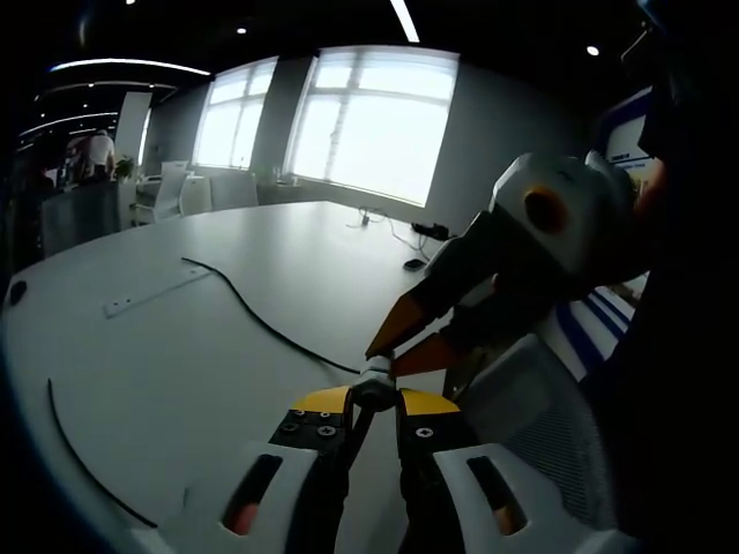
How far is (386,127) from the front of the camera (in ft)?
7.35

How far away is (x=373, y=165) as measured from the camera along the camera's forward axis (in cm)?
242.7

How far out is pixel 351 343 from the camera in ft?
1.41

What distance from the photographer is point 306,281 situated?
61.0 centimetres

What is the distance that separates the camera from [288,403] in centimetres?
27.7

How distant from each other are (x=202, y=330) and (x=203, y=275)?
8.63 inches

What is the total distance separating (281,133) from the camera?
2665 millimetres

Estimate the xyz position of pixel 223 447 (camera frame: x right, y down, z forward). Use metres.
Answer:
(-0.167, 0.187, 0.185)

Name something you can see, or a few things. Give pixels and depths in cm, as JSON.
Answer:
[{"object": "gland", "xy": [373, 382], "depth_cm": 10.8}]

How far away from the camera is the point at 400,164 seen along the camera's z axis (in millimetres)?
2318

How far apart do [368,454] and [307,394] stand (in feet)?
0.39

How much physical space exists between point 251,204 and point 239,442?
1.98m

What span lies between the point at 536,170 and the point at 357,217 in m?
1.59

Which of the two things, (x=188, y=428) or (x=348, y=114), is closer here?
(x=188, y=428)

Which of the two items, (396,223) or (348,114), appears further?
(348,114)

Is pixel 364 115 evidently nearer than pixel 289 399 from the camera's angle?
No

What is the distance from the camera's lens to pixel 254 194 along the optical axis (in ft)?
5.96

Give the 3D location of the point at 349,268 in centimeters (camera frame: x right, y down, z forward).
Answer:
(-7.5, -3.5, 75.5)
